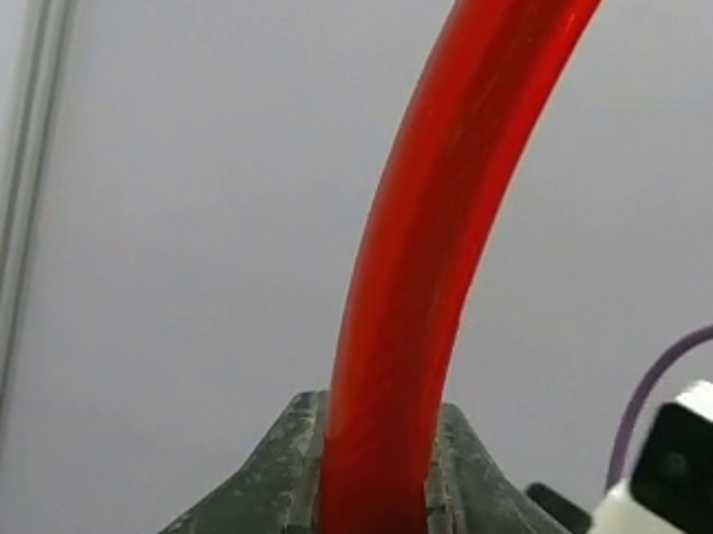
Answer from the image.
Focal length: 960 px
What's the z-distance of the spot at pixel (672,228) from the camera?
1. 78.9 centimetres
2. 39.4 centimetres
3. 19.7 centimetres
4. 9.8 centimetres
1

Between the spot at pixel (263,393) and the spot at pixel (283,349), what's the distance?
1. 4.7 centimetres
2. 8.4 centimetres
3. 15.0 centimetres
1

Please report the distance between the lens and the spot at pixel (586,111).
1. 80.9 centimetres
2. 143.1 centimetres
1

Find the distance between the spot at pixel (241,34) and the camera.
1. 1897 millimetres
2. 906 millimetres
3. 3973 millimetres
2

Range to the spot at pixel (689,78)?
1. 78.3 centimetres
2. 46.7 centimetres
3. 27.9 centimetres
1

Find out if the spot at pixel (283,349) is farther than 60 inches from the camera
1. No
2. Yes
1

